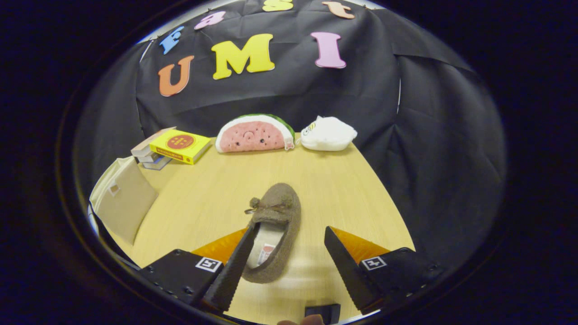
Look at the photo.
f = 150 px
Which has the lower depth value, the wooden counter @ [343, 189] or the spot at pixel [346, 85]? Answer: the wooden counter @ [343, 189]
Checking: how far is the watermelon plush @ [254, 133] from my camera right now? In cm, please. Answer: 50.6 centimeters
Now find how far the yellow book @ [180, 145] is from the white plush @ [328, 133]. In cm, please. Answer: 60.8 centimeters
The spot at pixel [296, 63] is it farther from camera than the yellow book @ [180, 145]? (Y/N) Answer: Y
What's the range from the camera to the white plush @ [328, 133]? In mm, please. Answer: 484 millimeters
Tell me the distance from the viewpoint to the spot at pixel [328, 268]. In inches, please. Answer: 6.8 inches
